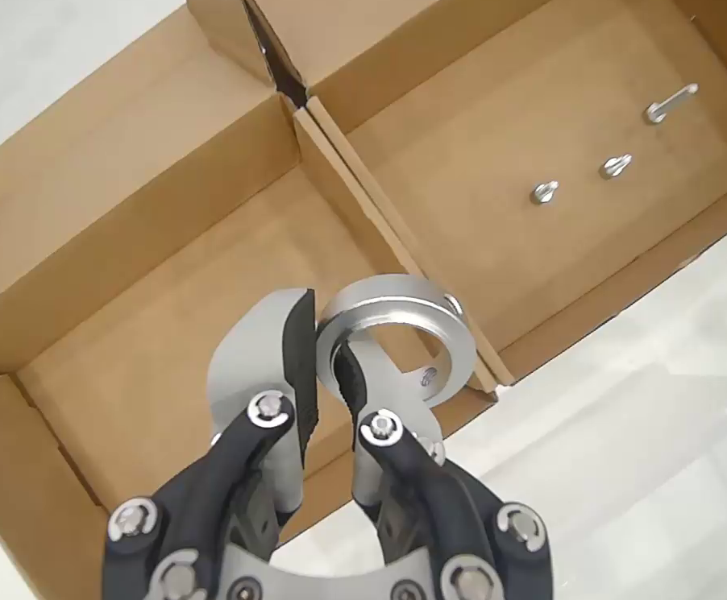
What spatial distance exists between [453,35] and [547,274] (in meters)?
0.18

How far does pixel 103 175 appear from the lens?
24.8cm

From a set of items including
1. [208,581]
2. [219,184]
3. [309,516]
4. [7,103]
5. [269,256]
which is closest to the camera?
[208,581]

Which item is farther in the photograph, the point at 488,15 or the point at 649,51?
the point at 649,51

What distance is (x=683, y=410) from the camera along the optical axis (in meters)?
0.30

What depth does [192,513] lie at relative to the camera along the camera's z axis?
63mm

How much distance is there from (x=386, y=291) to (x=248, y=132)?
0.19m

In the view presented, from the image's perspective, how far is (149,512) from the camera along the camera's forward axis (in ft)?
0.21

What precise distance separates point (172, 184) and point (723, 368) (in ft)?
1.40

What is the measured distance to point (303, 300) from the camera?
4.60 inches

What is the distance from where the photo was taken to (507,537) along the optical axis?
0.07 metres

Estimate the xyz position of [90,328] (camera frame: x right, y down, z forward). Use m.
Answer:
(-0.217, 0.022, 0.283)

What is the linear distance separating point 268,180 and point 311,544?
281 millimetres

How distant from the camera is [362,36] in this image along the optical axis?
244 millimetres

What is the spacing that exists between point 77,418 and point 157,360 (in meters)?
0.08

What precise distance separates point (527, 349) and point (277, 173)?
219 mm

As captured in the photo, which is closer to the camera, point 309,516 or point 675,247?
point 309,516

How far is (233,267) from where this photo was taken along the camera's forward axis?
293 mm

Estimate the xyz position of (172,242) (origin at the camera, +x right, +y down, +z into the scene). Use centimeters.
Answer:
(-14.4, -4.4, 28.1)

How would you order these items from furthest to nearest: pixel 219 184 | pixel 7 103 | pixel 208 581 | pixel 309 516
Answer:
pixel 7 103 → pixel 219 184 → pixel 309 516 → pixel 208 581

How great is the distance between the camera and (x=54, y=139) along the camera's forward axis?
0.36 m

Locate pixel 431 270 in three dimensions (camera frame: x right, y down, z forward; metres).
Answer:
(0.040, -0.017, 0.232)

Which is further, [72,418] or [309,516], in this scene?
[72,418]
